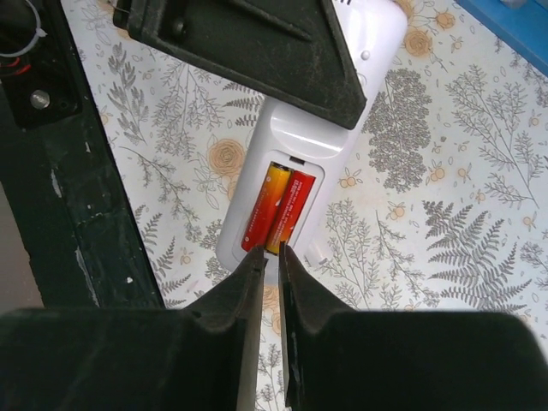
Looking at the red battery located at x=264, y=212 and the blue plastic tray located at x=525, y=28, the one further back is the blue plastic tray.
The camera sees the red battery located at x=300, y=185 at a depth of 151 millimeters.
